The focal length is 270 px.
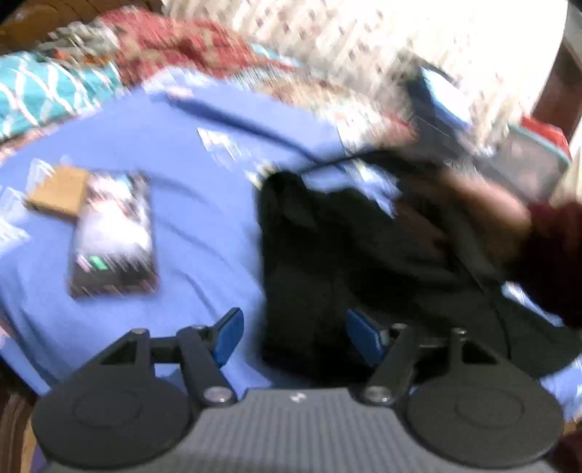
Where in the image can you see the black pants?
(349, 255)

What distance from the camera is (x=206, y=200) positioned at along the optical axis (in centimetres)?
29.8

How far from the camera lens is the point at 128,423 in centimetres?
4.2

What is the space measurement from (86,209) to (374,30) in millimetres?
1464

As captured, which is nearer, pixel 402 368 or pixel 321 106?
pixel 402 368

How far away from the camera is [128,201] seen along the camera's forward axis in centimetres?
23.3

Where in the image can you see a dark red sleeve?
(553, 255)

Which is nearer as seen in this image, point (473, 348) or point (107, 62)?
point (473, 348)

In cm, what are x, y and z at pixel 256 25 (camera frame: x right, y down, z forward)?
(-21.5, -112.9, 100.6)

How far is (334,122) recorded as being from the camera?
2.151ft

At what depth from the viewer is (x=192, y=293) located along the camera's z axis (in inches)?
7.89

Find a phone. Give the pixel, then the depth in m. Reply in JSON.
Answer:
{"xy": [113, 233], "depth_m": 0.199}

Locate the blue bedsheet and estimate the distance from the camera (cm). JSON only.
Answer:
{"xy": [182, 153], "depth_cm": 36.7}

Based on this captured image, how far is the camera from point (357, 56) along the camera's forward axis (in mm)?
1108

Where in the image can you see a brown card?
[58, 193]

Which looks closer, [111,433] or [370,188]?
[111,433]

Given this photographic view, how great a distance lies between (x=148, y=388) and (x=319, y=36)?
148.3 cm

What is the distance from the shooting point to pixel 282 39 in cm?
105.5

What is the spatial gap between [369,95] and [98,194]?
1422 mm

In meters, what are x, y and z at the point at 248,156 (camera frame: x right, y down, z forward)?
(-0.088, -0.164, 0.450)

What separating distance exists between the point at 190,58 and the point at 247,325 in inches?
34.19

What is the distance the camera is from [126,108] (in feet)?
1.404
